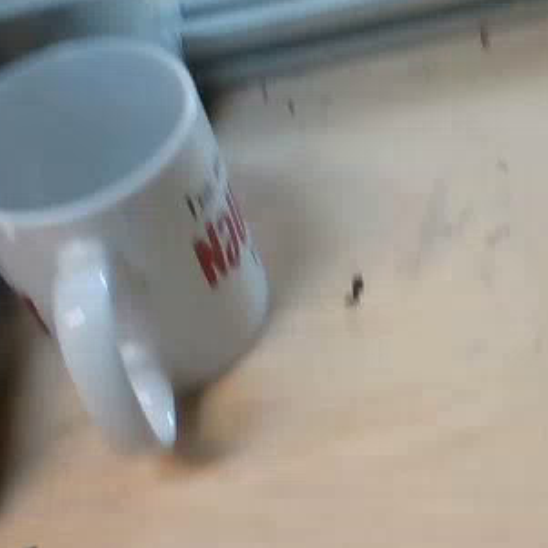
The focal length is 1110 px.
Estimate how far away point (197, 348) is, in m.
0.371
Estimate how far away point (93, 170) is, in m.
0.383
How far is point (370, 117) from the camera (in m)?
0.453
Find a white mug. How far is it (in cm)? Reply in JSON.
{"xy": [81, 166], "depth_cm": 38.1}
